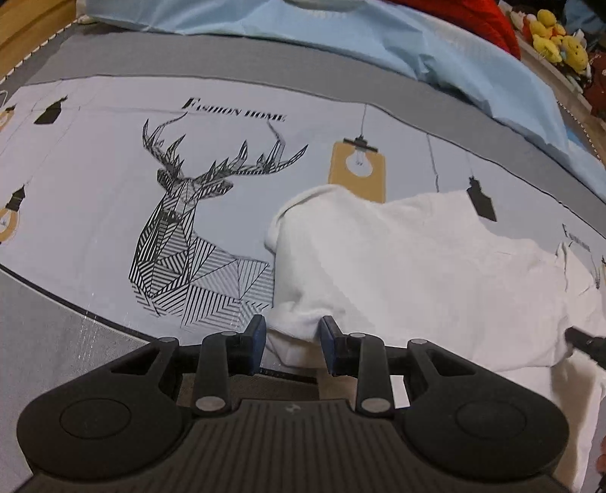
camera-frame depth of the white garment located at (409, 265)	20.6 centimeters
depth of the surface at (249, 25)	37.6 centimeters
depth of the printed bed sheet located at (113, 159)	23.9 centimeters
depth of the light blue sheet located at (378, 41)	39.0 centimeters
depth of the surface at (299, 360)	17.5 centimeters
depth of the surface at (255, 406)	6.0 centimeters
